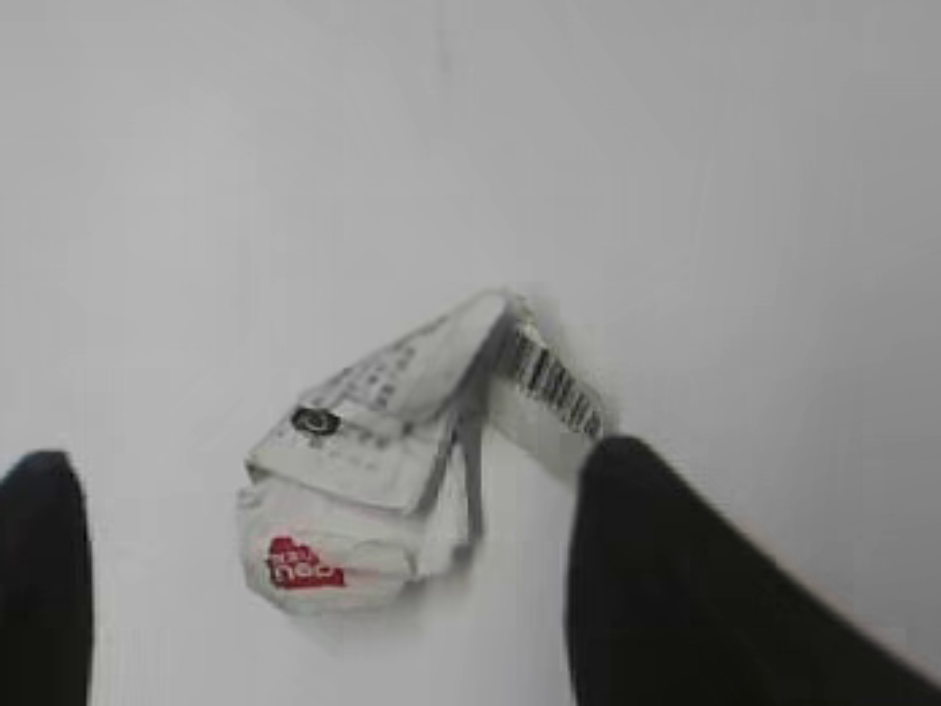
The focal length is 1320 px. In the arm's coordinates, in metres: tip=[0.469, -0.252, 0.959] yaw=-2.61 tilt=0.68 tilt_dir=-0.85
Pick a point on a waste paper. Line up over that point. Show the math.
Waste paper: at (398, 444)
Spot straight below the gripper: (436, 579)
Error right in the picture ≈ -0.007 m
Error up in the picture ≈ 0.026 m
Picture right, in the arm's axes = (cos(yaw), sin(yaw)) = (cos(-2.61), sin(-2.61)) = (-0.862, -0.507)
Picture up, in the arm's axes = (-sin(yaw), cos(yaw)) = (0.507, -0.862)
Move = error right * picture right + error up * picture up = -0.007 * (-0.862, -0.507) + 0.026 * (0.507, -0.862) = (0.019, -0.019) m
Goal = tip + move = (0.469, -0.252) + (0.019, -0.019) = (0.488, -0.271) m
Length of the move = sqrt(0.019^2 + (-0.019)^2) = 0.027 m
Already lined up (within 0.02 m)? 0.027 >= 0.02, so no
